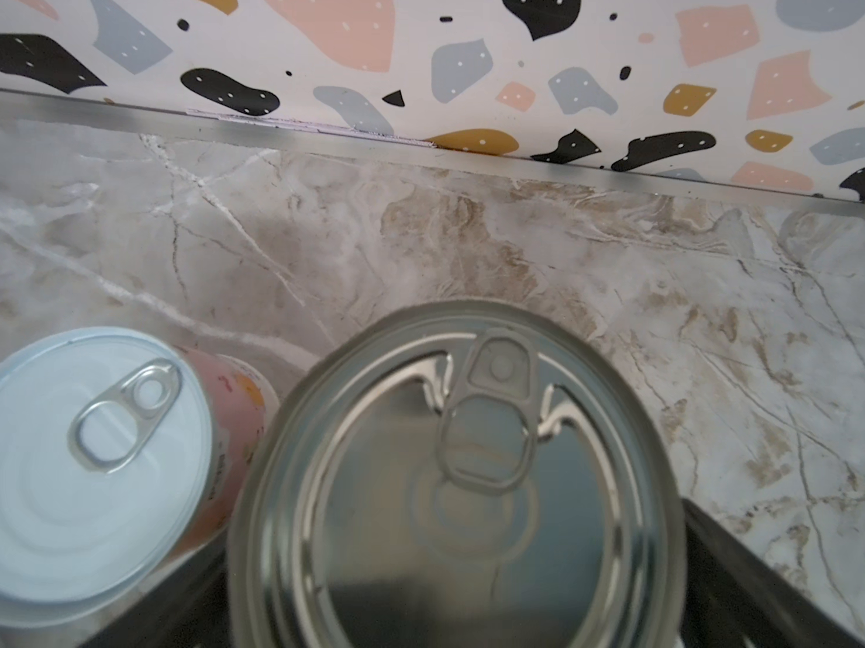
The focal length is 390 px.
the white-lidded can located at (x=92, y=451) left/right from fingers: left: 115 mm
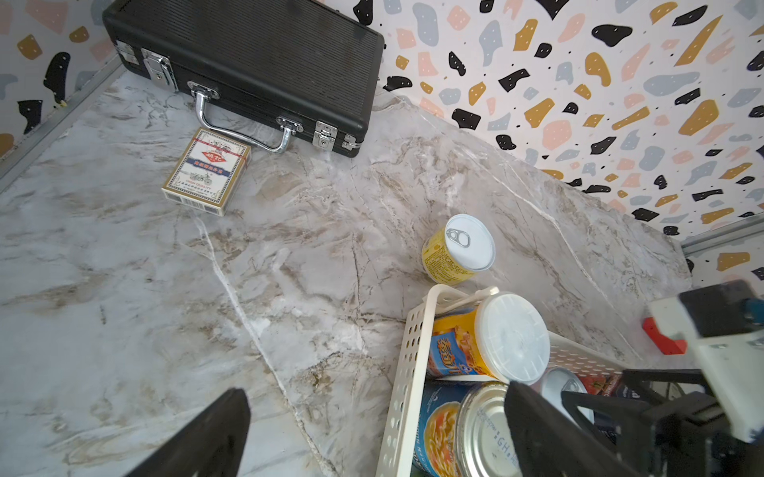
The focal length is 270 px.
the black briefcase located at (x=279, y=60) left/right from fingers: left: 123 mm
